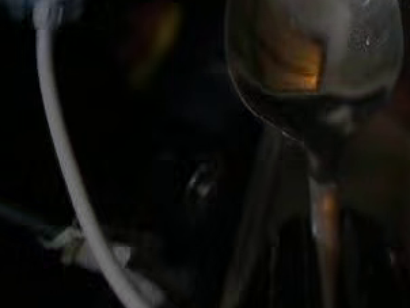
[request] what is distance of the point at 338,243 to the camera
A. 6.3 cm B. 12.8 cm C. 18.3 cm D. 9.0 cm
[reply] D. 9.0 cm
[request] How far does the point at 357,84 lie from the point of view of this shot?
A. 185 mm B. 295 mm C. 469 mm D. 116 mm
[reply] D. 116 mm
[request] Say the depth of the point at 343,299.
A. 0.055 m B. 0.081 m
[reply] B. 0.081 m
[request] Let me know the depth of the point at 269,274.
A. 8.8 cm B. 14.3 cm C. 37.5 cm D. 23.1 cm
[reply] A. 8.8 cm
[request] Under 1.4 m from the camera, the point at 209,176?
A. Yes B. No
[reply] A. Yes
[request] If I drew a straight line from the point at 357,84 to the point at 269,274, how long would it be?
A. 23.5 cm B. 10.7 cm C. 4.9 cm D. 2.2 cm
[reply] C. 4.9 cm
